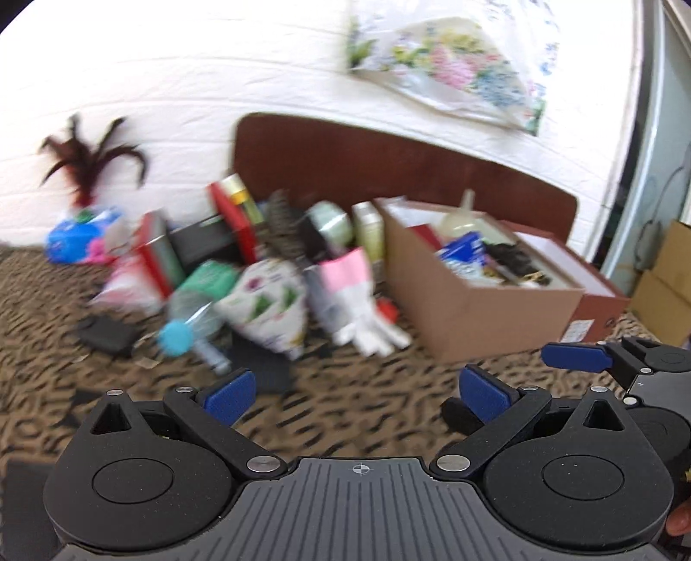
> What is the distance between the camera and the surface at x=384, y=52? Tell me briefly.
The camera depth at the surface at x=384, y=52 is 42 cm.
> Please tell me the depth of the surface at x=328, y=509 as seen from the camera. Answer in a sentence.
The camera sees the surface at x=328, y=509 at a depth of 5 cm.
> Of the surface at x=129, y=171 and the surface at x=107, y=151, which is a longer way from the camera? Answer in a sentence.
Of the surface at x=129, y=171 and the surface at x=107, y=151, the camera is farther from the surface at x=129, y=171.
